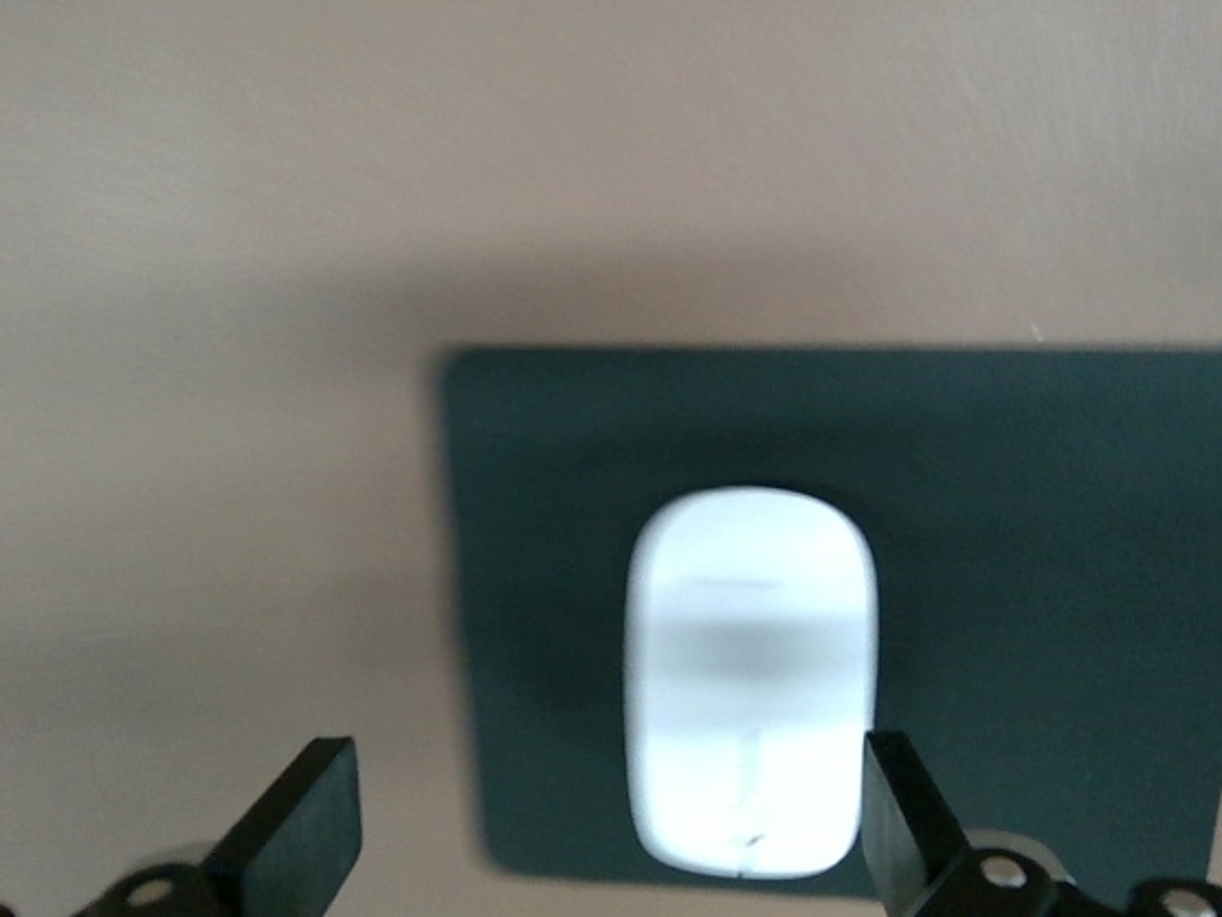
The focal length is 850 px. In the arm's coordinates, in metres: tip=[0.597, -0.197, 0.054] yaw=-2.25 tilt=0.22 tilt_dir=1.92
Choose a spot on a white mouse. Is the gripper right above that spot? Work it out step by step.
White mouse: at (752, 581)
Spot straight below the gripper: (647, 630)
Error right in the image ~ 0.026 m
Error up in the image ~ 0.013 m
Image right, in the arm's axes = (cos(yaw), sin(yaw)) = (cos(-2.25), sin(-2.25)) = (-0.628, -0.778)
Image up, in the arm's axes = (-sin(yaw), cos(yaw)) = (0.778, -0.628)
Move = error right * image right + error up * image up = 0.026 * (-0.628, -0.778) + 0.013 * (0.778, -0.628) = (-0.006, -0.028) m
Target = tip + move = (0.597, -0.197) + (-0.006, -0.028) = (0.591, -0.225) m
Length of the move = sqrt((-0.006)**2 + (-0.028)**2) = 0.029 m
Lined up (within 0.02 m)? 0.029 >= 0.02, so no
